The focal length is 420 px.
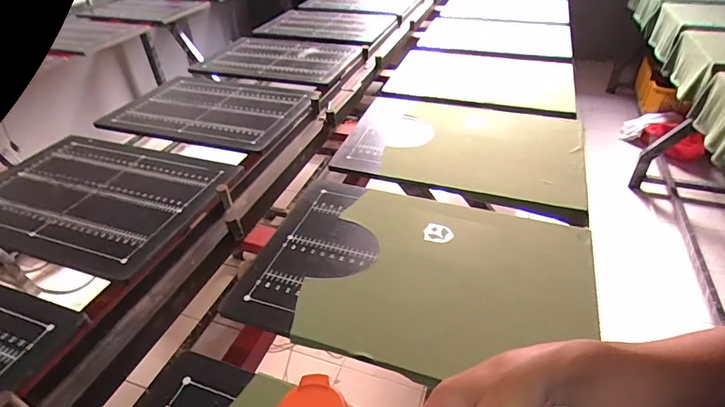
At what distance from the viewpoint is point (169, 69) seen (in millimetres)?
2496

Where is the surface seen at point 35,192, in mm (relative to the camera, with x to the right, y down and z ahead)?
(-752, -25, 957)

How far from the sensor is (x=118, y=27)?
1.817 metres

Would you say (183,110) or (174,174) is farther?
(183,110)

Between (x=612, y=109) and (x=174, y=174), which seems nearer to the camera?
(x=174, y=174)

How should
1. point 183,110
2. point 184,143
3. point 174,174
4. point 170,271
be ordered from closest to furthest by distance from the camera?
point 170,271, point 174,174, point 184,143, point 183,110

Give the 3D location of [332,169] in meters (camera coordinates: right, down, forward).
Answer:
(-0.074, -0.083, 1.021)

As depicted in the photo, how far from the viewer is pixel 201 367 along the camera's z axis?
61.3 cm

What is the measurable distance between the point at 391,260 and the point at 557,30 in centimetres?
138.5

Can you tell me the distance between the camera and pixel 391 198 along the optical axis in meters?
0.880

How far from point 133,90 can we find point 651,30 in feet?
9.209

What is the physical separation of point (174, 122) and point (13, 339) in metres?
0.711

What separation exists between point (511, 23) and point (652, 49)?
0.681 meters

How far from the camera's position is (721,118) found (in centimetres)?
121.2

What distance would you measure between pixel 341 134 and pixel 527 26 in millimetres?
1216

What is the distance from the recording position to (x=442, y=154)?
1.004m

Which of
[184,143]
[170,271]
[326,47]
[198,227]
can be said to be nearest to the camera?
[170,271]

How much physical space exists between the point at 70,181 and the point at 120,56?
1705 mm

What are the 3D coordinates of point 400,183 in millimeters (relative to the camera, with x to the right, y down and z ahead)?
(90, -48, 990)

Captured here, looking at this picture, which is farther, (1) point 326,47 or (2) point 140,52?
(2) point 140,52

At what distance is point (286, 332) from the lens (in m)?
0.655

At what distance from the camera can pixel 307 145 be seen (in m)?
1.032

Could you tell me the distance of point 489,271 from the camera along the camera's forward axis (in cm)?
71.9
